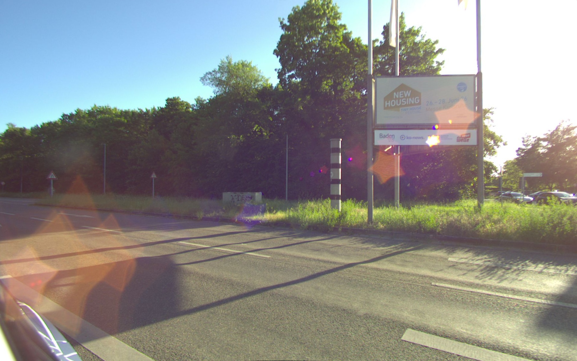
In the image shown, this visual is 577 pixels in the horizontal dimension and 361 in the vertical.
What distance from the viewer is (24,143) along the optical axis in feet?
233

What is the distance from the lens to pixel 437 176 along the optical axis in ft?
85.2

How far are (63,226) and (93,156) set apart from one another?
145 ft

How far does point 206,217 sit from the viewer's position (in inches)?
498

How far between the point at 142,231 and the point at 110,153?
1859 inches

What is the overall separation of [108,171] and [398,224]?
182 ft

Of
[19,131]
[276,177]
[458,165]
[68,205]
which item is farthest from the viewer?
[19,131]

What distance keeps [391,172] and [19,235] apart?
83.8 feet

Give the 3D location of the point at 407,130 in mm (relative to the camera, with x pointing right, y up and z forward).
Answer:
(3883, 1508, 9414)

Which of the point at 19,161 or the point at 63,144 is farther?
the point at 19,161

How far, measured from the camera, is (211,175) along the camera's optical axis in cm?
3597

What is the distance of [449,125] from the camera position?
8993 mm

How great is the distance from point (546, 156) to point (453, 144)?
217 ft

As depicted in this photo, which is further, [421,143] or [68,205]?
[68,205]

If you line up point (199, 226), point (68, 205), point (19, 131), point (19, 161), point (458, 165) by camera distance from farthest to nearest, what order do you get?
point (19, 131) > point (19, 161) > point (458, 165) > point (68, 205) > point (199, 226)

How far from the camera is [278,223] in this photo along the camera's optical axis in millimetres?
10409

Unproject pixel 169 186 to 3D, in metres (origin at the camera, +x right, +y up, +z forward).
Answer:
(-15.54, -0.98, 40.55)

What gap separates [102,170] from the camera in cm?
5564

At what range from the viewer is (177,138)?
138ft

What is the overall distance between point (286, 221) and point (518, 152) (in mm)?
67877

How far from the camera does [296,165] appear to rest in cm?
3135

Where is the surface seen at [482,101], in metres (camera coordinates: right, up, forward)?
(5.90, 2.26, 8.93)

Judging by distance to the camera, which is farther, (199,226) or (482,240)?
(199,226)
